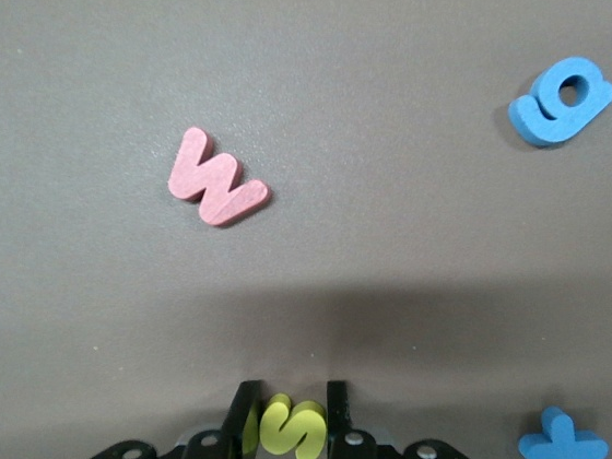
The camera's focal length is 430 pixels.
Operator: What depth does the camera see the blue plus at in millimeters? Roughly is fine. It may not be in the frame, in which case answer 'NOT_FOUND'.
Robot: The camera is 145 millimetres from the blue plus.
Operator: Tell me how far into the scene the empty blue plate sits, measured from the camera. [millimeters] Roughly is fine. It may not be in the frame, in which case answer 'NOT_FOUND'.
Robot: NOT_FOUND
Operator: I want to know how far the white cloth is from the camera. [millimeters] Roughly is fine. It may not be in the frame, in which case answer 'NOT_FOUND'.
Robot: NOT_FOUND
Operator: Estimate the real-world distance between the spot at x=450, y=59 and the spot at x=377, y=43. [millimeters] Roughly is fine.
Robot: It comes to 27 millimetres.
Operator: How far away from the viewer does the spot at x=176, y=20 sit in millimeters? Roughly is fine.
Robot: The spot at x=176, y=20 sits about 155 millimetres away.
